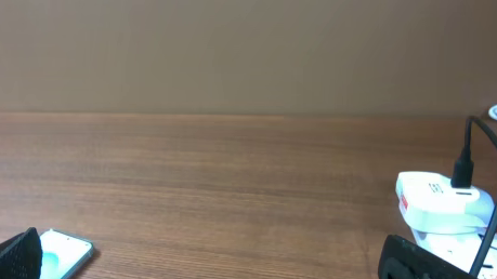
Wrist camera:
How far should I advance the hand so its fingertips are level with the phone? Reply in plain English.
Approx. 19.1 centimeters.
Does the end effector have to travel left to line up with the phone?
yep
